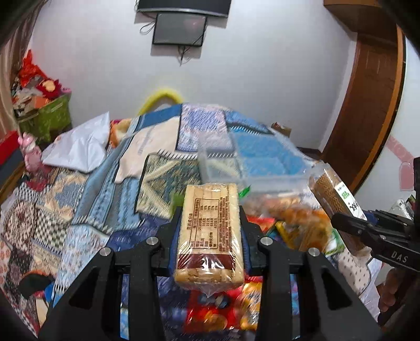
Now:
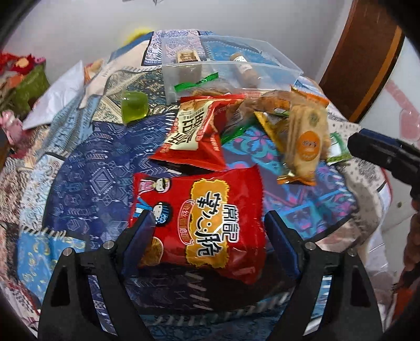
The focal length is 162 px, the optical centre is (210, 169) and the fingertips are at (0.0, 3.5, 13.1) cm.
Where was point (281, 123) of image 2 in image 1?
[295, 231]
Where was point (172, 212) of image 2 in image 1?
[231, 302]
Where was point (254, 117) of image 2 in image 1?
[275, 226]
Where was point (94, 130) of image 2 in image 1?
[141, 223]
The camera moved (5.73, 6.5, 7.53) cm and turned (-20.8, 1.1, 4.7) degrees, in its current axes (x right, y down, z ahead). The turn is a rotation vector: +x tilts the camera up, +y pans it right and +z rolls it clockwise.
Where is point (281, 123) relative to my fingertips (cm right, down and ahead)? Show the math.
Match in image 1: (295, 231)
Lens distortion: too large to triangulate
Depth: about 19.1 cm
Right of the camera: about 9.2 cm
Down from the camera: about -6.0 cm
Offset = (right, down, depth) - fingertips = (9.2, -6.0, 19.1) - (0.0, 3.5, 13.1) = (9.2, -9.5, 6.0) cm
Would closing now pinch that exact spot? no
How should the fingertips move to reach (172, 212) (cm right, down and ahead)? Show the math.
Match in image 1: (231, 302)
Lens distortion: too large to triangulate
Depth: about 11.2 cm
Right of the camera: about -2.8 cm
Down from the camera: about 3.1 cm
Offset = (right, down, depth) - fingertips = (-2.8, 3.1, 11.2) - (0.0, 3.5, 13.1) = (-2.8, -0.4, -1.9) cm
Would closing now pinch that exact spot? maybe
